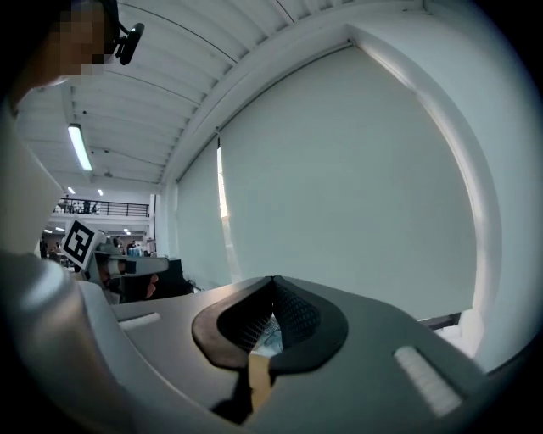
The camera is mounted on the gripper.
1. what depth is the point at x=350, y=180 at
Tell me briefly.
Measured from the camera, the point at x=350, y=180 is 59.1 centimetres away.
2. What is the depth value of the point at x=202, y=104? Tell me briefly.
From the viewpoint of this photo, the point at x=202, y=104 is 122.6 centimetres away.
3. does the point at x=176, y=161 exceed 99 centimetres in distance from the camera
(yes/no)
Yes
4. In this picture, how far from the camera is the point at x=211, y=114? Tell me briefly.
From the lens, the point at x=211, y=114 is about 121.2 centimetres away.
